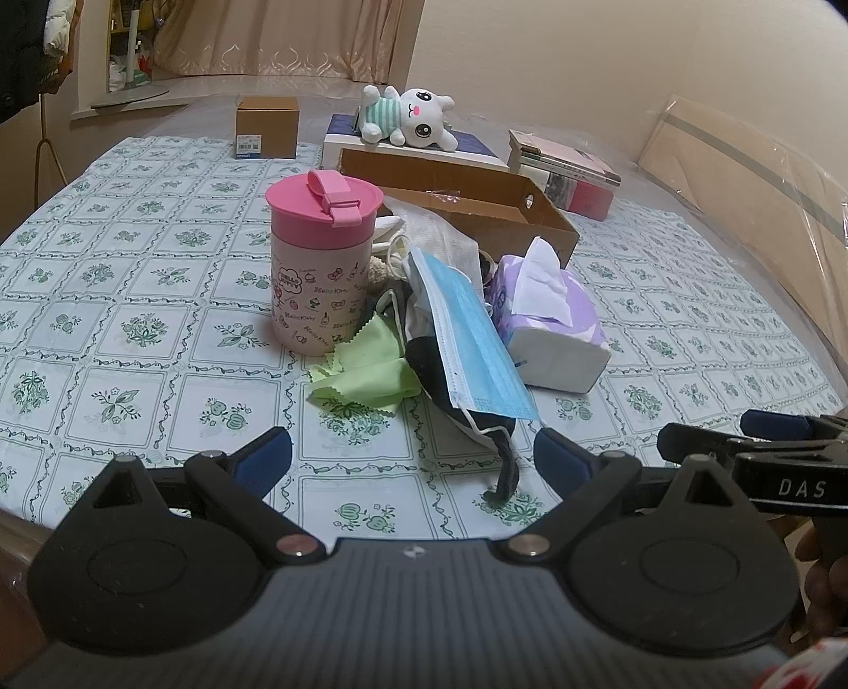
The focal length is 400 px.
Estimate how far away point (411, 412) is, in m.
0.312
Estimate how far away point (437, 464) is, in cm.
28.0
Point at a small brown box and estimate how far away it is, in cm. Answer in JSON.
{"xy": [268, 127], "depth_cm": 63.7}
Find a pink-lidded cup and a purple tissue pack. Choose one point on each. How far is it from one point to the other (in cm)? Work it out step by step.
Pink-lidded cup: pixel (318, 266), depth ≈ 28.4 cm
Purple tissue pack: pixel (551, 317), depth ≈ 32.3 cm
Offset across the image ≈ 19.2 cm
Depth offset = 32.3 - 28.4 = 3.9 cm
Total distance = sqrt(offset across the image^2 + depth offset^2) = sqrt(19.2^2 + 3.9^2) = 19.6 cm
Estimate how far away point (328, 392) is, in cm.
29.2
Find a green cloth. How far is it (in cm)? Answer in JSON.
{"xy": [365, 371], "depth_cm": 30.2}
